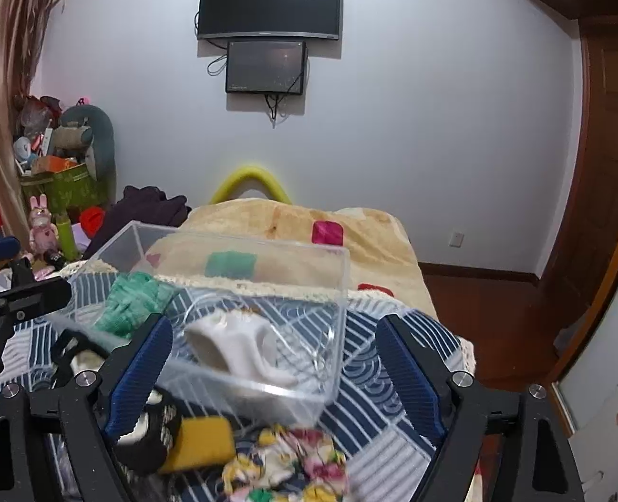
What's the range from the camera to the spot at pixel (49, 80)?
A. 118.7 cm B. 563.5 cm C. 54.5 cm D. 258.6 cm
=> A
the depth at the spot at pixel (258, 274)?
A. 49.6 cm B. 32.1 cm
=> B
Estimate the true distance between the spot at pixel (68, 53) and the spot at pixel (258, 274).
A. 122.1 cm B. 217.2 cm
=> B
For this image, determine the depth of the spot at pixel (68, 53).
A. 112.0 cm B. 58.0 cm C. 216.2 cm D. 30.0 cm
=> A
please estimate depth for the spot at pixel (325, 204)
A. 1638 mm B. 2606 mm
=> A
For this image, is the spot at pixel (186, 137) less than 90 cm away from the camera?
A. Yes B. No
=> B
